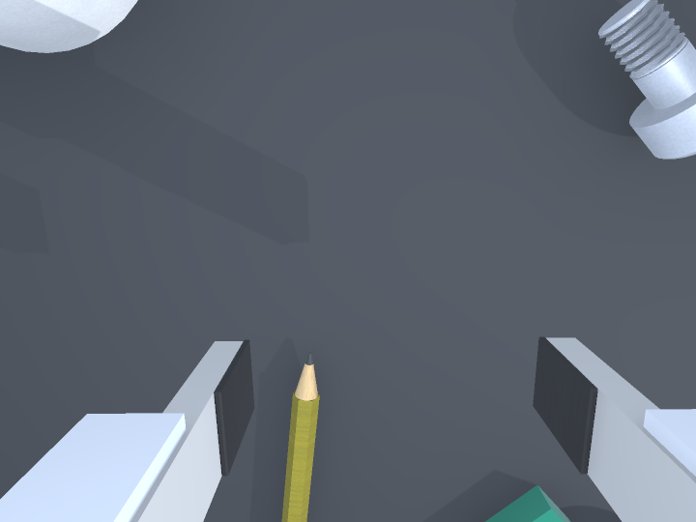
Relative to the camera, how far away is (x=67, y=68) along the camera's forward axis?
144mm

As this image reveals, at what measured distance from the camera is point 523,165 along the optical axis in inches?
6.03

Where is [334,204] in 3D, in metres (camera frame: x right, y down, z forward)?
(-0.005, -0.020, 0.155)

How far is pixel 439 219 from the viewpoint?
6.19 inches

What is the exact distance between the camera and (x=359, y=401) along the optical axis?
0.174 metres

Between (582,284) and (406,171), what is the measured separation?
0.077 metres

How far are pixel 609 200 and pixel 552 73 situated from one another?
4.8 cm

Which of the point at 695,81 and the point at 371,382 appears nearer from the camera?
the point at 695,81

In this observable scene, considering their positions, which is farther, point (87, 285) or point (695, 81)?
point (87, 285)

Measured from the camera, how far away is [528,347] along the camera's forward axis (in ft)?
0.555

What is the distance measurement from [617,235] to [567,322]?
0.117 ft

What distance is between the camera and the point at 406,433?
6.99 inches

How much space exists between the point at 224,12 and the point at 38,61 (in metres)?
0.062

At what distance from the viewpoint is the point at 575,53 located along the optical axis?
0.145 meters

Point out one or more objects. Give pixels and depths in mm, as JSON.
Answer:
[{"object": "bolt", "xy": [657, 75], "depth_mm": 127}, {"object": "pencil", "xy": [301, 446], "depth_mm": 168}]

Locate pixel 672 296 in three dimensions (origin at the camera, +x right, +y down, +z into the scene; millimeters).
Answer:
(119, 13, 165)

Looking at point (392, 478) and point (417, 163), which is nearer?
point (417, 163)

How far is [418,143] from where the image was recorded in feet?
0.495
